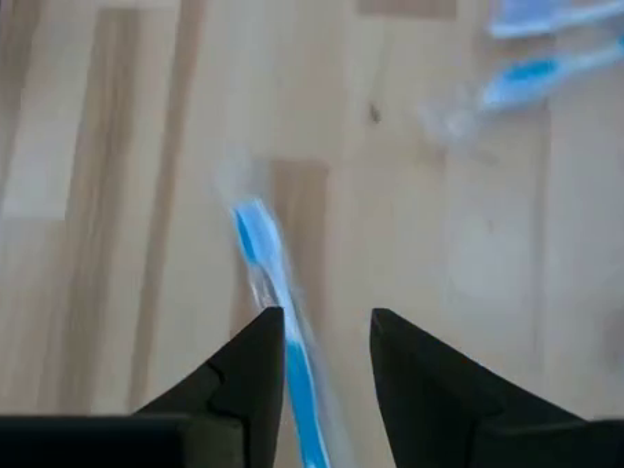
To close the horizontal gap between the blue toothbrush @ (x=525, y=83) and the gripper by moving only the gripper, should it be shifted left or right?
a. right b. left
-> a.
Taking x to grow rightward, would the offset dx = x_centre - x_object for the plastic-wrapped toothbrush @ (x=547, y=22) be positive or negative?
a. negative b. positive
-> a.
